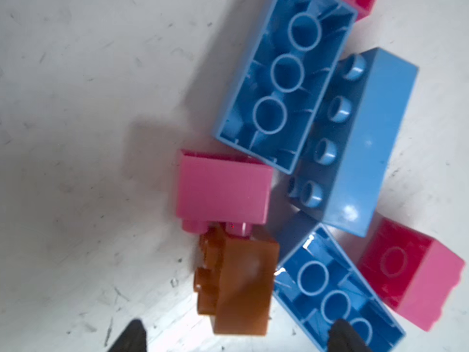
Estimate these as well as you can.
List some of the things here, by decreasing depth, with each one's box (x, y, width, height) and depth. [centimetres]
1. pink toy brick: [358, 218, 107, 113], 12.9 cm
2. blue toy brick: [288, 48, 130, 188], 11.7 cm
3. brown toy brick: [194, 223, 85, 113], 11.2 cm
4. pink toy brick: [176, 151, 97, 85], 11.0 cm

